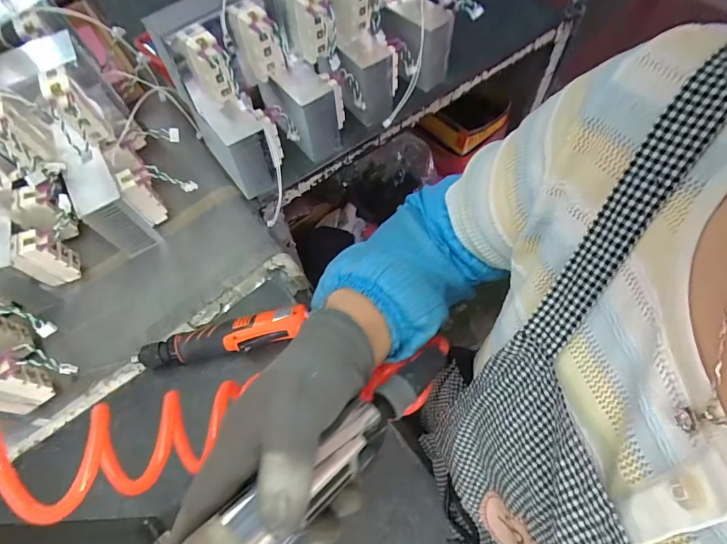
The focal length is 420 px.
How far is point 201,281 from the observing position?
2.124 feet

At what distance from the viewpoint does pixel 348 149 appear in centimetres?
78.7

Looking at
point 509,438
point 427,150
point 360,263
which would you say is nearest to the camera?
point 509,438

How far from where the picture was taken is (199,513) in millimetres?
237

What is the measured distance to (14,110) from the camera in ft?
1.859

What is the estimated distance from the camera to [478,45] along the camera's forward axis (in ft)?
2.769

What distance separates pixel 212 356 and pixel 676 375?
0.546 m

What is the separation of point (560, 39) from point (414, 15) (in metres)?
0.353

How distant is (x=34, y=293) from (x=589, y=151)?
0.756 metres

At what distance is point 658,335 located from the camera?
0.197m

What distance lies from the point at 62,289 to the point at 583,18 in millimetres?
1209

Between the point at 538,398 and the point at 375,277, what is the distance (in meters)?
0.140

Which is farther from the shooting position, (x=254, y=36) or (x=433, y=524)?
(x=254, y=36)

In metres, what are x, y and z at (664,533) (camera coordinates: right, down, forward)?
(0.131, 0.114, 0.184)

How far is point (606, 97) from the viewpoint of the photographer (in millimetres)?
223

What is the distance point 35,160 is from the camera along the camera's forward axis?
58.3 cm

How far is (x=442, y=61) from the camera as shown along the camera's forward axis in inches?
32.32

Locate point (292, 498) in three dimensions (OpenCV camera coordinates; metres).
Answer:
(-0.034, 0.109, 0.204)

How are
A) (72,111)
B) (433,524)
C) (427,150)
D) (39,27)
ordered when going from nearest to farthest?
(433,524) < (72,111) < (39,27) < (427,150)

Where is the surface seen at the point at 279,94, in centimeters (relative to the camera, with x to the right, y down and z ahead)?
(-15.2, -32.1, 76.6)

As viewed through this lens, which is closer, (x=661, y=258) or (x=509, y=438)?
(x=661, y=258)

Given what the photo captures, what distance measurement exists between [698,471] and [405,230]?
10.36 inches

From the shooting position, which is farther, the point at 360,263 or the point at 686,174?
the point at 360,263
